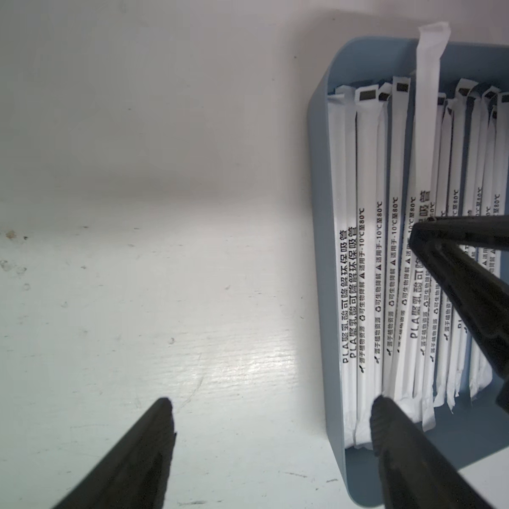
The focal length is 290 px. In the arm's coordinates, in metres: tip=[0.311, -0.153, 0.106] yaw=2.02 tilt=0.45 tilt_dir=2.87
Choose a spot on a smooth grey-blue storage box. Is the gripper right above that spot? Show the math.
Smooth grey-blue storage box: at (473, 432)
Spot straight below the gripper: (235, 314)
Offset right in the image ≈ 0.189 m
Offset up in the image ≈ -0.108 m
Image right, in the arm's axes = (cos(yaw), sin(yaw)) = (cos(2.02), sin(2.02)) = (-0.434, 0.901)
Image up, in the arm's axes = (-sin(yaw), cos(yaw)) = (-0.901, -0.434)
Move = offset right × image right + offset up × image up = 0.189 × (-0.434, 0.901) + (-0.108) × (-0.901, -0.434) = (0.015, 0.217) m
Target = tip + move = (0.311, -0.153) + (0.015, 0.217) = (0.326, 0.064) m
Length of the move = √(0.015² + 0.217²) = 0.218 m
Lined up (within 0.02 m)? 0.218 ≥ 0.02, so no
